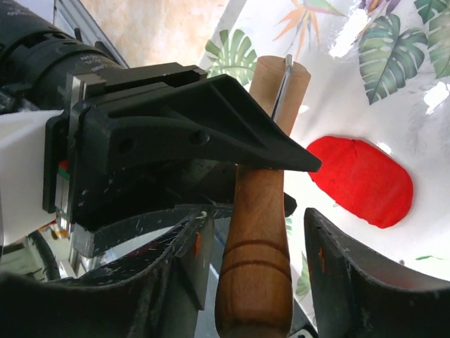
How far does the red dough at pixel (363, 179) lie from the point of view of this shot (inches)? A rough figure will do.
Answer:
Around 12 inches.
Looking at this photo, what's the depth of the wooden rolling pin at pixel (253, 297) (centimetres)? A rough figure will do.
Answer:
Around 11 centimetres.
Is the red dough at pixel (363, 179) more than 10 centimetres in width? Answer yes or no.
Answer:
No.
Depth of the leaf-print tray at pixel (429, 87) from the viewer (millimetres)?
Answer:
Around 240 millimetres.
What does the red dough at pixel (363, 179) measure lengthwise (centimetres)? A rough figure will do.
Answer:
Around 11 centimetres.
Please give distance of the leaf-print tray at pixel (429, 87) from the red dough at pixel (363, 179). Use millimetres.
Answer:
Around 99 millimetres.
